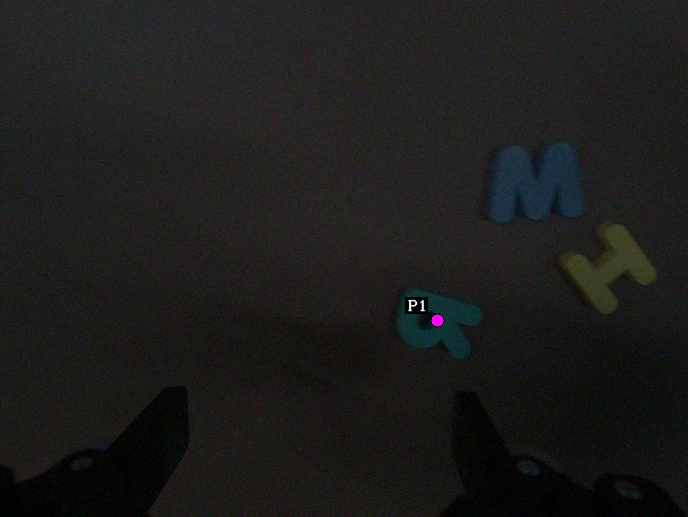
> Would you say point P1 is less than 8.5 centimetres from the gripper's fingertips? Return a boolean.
True
